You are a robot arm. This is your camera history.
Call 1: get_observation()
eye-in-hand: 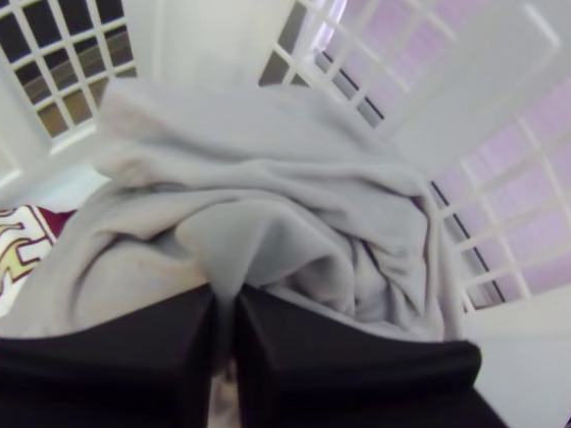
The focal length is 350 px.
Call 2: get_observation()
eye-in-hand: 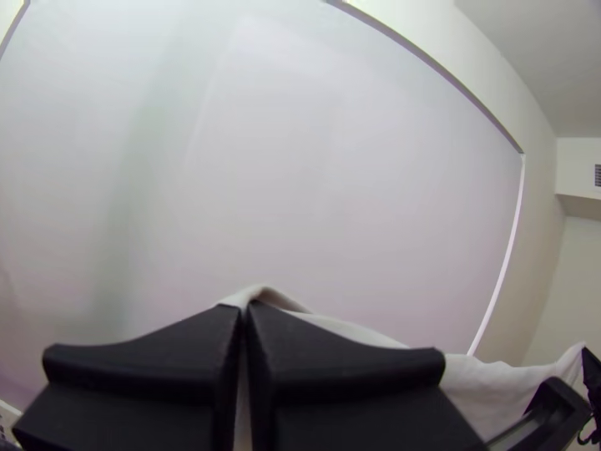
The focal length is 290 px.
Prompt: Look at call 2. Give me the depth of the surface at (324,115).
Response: 67.6 cm

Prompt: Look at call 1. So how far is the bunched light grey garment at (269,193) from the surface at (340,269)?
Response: 3.3 cm

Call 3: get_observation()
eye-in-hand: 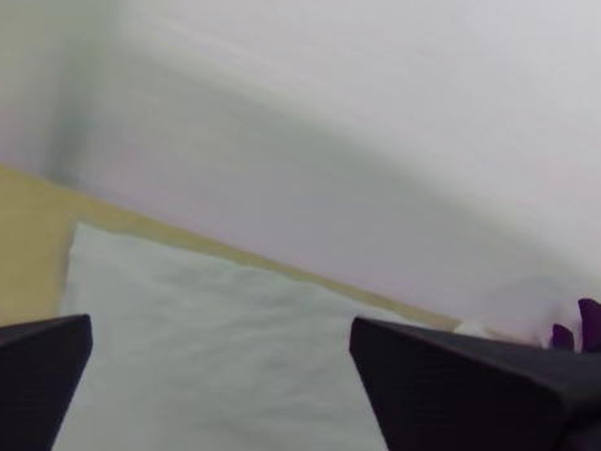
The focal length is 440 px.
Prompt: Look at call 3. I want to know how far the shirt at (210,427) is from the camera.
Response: 35.7 cm

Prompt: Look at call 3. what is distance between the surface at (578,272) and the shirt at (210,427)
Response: 80.5 cm

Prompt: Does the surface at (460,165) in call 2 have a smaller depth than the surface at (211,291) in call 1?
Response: Nope

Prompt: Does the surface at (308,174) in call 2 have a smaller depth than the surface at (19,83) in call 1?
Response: Nope

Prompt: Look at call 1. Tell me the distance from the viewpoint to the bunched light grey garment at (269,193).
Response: 11.1 cm

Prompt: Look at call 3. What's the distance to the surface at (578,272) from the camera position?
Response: 79.8 cm

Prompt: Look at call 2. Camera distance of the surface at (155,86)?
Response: 53.2 cm

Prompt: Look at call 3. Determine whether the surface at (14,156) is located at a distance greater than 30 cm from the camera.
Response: Yep

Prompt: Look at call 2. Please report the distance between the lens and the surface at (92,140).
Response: 49.8 cm

